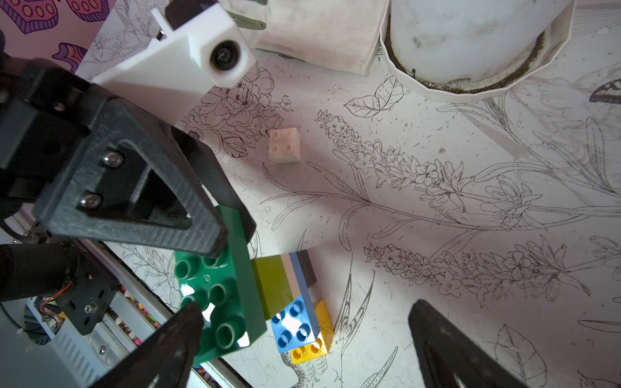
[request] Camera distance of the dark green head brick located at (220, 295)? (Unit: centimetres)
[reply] About 10 centimetres.
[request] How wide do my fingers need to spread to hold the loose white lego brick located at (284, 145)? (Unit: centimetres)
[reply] Around 4 centimetres, I'd say.
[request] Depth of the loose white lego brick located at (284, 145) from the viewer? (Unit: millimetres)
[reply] That's 244 millimetres.
